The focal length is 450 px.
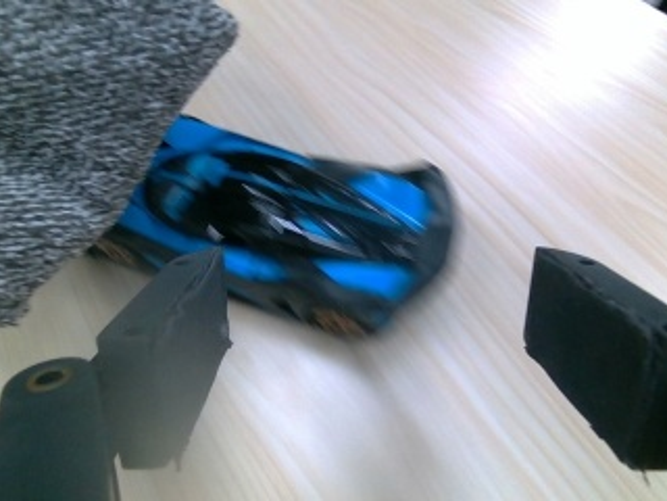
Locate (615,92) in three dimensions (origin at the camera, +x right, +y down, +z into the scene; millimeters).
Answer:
(166, -93, 263)

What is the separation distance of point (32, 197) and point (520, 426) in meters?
0.166

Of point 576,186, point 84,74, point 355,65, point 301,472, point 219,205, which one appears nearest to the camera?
point 84,74

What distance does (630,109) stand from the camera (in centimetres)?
25.6

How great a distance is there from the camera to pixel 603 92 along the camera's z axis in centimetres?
26.2

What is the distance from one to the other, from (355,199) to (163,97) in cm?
7.5

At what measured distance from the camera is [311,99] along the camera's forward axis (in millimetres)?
244

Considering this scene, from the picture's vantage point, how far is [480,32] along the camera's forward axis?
0.288 metres

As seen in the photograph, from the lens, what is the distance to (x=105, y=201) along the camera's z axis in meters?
0.123

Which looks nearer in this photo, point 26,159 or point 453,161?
point 26,159

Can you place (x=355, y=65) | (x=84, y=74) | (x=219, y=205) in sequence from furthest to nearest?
(x=355, y=65) → (x=219, y=205) → (x=84, y=74)

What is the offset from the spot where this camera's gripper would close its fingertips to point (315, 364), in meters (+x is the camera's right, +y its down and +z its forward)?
(-0.016, 0.035, 0.053)

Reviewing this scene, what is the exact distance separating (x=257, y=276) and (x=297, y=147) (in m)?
0.089

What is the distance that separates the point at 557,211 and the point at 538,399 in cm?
9.2

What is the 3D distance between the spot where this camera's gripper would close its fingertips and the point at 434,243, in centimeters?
5.7

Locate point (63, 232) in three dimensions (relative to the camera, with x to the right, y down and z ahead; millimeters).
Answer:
(-70, -5, 117)

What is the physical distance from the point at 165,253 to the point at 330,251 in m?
0.060

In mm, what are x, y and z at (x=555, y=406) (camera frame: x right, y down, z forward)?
(80, 56, 162)

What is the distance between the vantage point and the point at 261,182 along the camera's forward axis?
173mm

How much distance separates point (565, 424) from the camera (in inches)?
6.24

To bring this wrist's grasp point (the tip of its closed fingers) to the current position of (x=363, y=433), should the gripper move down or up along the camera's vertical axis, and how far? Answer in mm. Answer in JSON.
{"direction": "down", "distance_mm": 55}

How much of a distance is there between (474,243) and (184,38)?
0.459 ft

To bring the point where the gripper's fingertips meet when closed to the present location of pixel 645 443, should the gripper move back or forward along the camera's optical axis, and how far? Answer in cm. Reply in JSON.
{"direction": "back", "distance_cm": 5.3}

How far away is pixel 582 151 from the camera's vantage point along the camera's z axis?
9.22 inches

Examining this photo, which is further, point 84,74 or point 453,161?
point 453,161

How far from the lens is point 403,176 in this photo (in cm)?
17.6

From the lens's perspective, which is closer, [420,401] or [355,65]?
[420,401]
